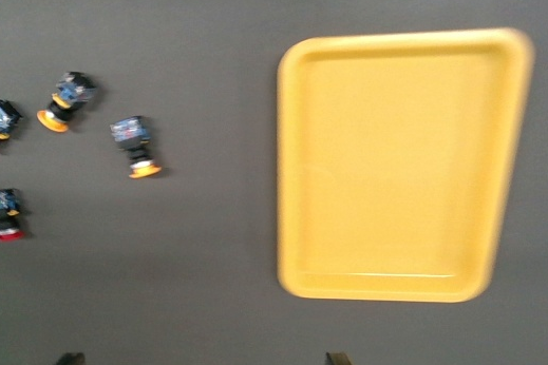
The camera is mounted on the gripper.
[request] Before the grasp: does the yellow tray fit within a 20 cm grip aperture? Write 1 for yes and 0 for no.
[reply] 0
